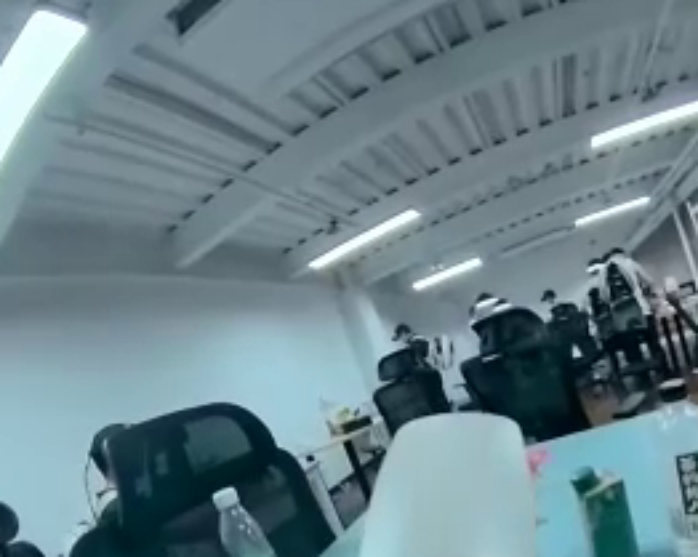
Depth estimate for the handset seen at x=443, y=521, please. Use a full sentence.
The handset seen at x=443, y=521 is at a depth of 8.2 centimetres.
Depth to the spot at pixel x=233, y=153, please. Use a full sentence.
Seen from the camera, the spot at pixel x=233, y=153 lies at a depth of 316.3 centimetres.
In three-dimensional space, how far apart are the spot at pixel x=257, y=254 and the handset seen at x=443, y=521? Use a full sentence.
Measured in 3D, the distance from the spot at pixel x=257, y=254 to the handset seen at x=443, y=521 is 462.4 centimetres.
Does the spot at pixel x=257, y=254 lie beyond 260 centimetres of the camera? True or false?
True
